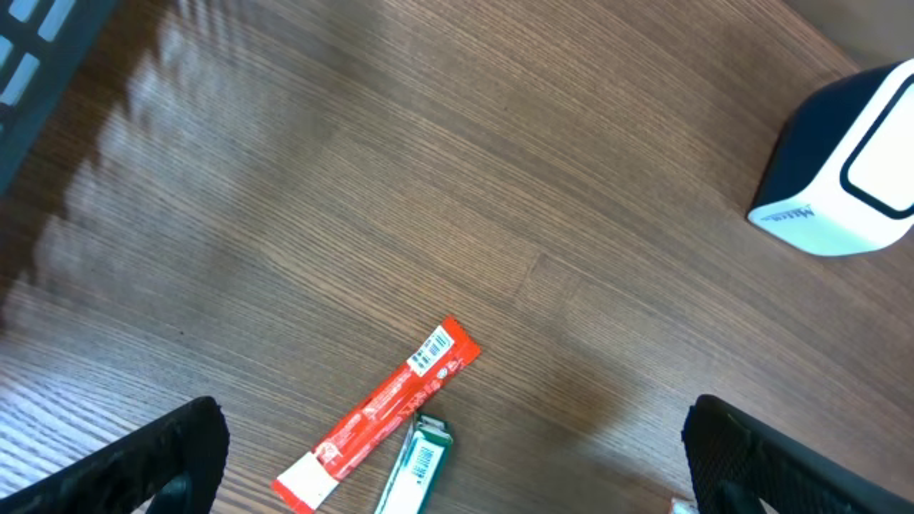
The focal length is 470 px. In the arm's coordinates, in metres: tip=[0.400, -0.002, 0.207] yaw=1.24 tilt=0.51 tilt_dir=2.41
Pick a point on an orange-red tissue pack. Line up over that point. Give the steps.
Orange-red tissue pack: at (306, 483)
Spot straight below the gripper: (385, 312)
Error right in the image ≈ -0.050 m
Error up in the image ≈ -0.109 m
Image right, in the arm's axes = (cos(yaw), sin(yaw)) = (cos(1.24), sin(1.24)) = (0.325, 0.946)
Image up, in the arm's axes = (-sin(yaw), cos(yaw)) = (-0.946, 0.325)
Move = error right × image right + error up × image up = -0.050 × (0.325, 0.946) + (-0.109) × (-0.946, 0.325) = (0.087, -0.083) m
Target = tip + move = (0.400, -0.002) + (0.087, -0.083) = (0.487, -0.085) m
Length of the move = √(0.087² + (-0.083)²) = 0.120 m
Lined up already (within 0.02 m)? 0.120 ≥ 0.02, so no
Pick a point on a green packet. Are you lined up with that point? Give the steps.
Green packet: at (426, 443)
Spot straight below the gripper: (385, 312)
Error right in the image ≈ 0.023 m
Error up in the image ≈ -0.077 m
Image right, in the arm's axes = (cos(yaw), sin(yaw)) = (cos(1.24), sin(1.24)) = (0.325, 0.946)
Image up, in the arm's axes = (-sin(yaw), cos(yaw)) = (-0.946, 0.325)
Move = error right × image right + error up × image up = 0.023 × (0.325, 0.946) + (-0.077) × (-0.946, 0.325) = (0.080, -0.003) m
Target = tip + move = (0.400, -0.002) + (0.080, -0.003) = (0.480, -0.005) m
Length of the move = √(0.080² + (-0.003)²) = 0.080 m
Lined up (within 0.02 m)? 0.080 ≥ 0.02, so no
